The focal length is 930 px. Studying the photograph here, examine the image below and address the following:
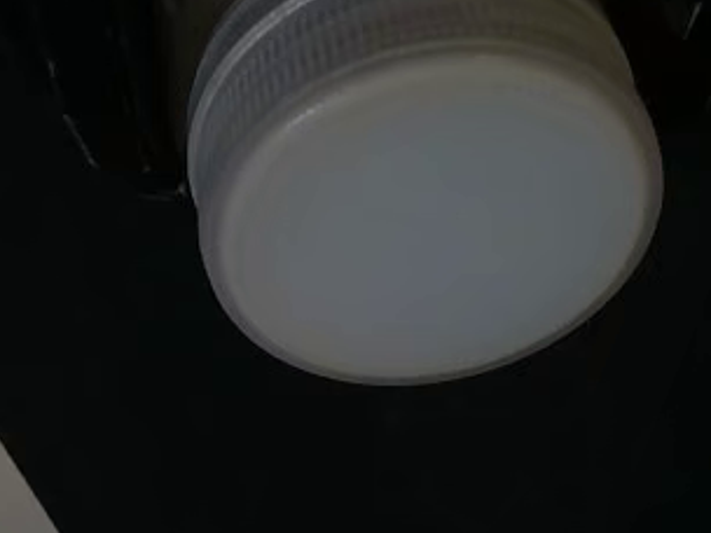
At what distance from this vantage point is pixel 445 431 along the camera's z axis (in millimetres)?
602

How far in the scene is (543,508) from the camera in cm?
60.5

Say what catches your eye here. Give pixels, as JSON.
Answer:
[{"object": "white-lidded jar", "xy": [417, 190]}]

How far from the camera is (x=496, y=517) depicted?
606mm

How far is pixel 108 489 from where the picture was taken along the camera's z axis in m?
0.618

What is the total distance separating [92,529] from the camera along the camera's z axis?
621 mm

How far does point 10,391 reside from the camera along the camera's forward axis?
616 millimetres
